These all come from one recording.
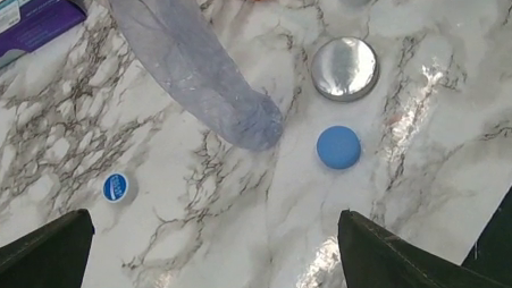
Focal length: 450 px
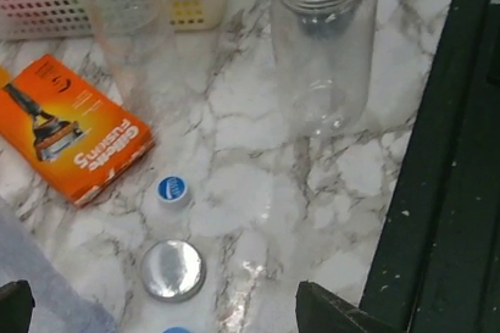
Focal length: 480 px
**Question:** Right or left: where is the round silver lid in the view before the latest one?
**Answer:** Right

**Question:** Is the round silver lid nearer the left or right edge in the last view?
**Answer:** Left

